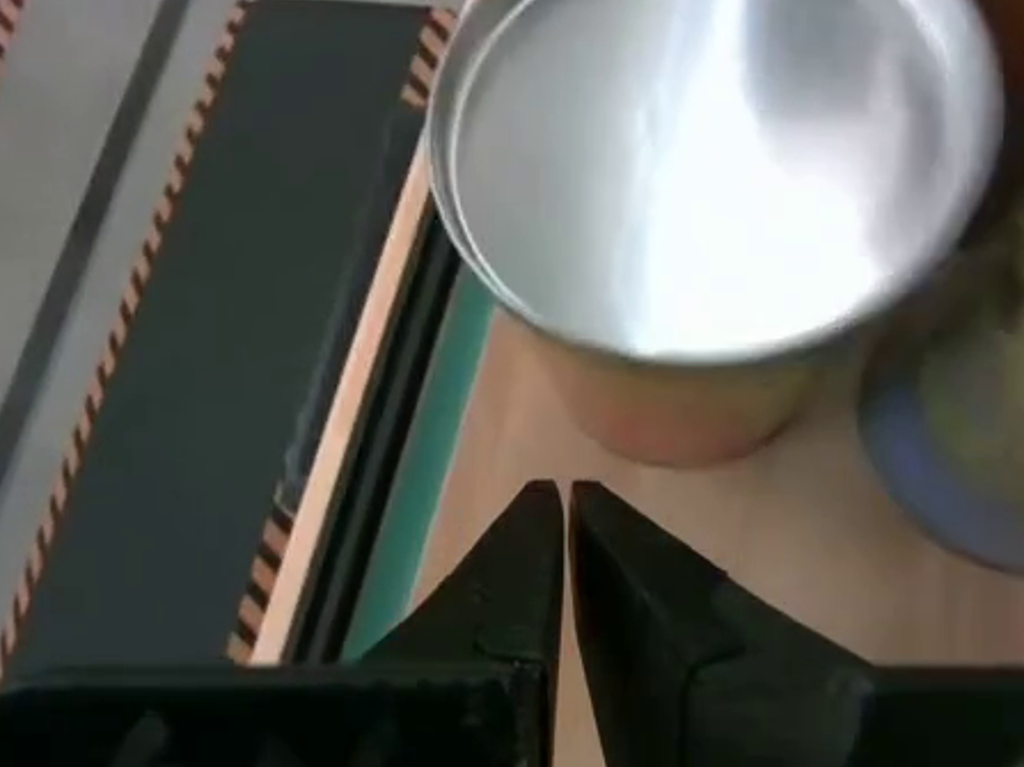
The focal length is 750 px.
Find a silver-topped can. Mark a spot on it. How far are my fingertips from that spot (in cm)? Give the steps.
Where the fingertips would meet: pixel (565, 512), depth ≈ 11.0 cm
Silver-topped can: pixel (715, 124), depth ≈ 11.3 cm
Forward = object depth - fingertip depth = 11.3 - 11.0 = 0.3 cm
Right of the fingertips ≈ 2.3 cm
Down from the fingertips ≈ -5.8 cm
Straight-line distance = sqrt(forward^2 + right^2 + down^2) = sqrt(0.3^2 + 2.3^2 + (-5.8)^2) = 6.2 cm
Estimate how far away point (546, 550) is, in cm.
8.0
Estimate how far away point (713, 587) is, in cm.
7.1
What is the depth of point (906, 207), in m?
0.10
